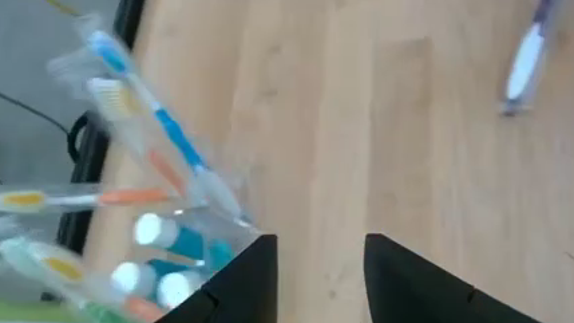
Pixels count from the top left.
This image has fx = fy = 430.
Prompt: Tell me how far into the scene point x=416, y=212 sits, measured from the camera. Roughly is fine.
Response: 32 centimetres

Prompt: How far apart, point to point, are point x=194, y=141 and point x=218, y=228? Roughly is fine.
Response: 13 centimetres

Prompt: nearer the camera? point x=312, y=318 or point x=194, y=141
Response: point x=312, y=318

